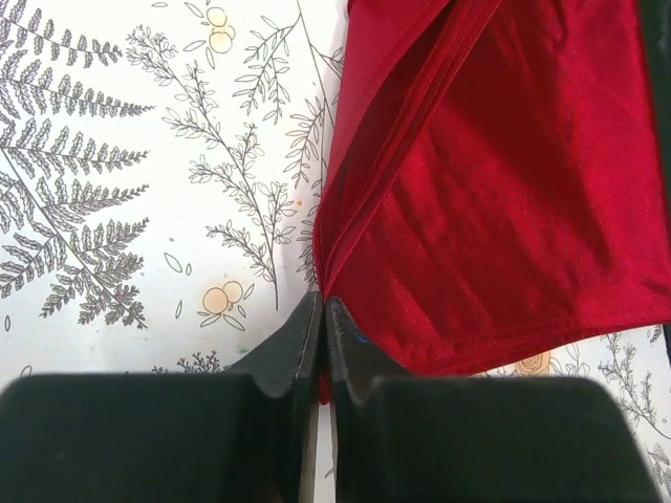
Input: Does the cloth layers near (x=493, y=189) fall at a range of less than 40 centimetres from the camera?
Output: Yep
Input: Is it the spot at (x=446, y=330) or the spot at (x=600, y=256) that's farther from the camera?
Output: The spot at (x=600, y=256) sits farther back.
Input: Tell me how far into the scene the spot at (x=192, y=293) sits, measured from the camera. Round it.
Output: The depth is 16 centimetres.
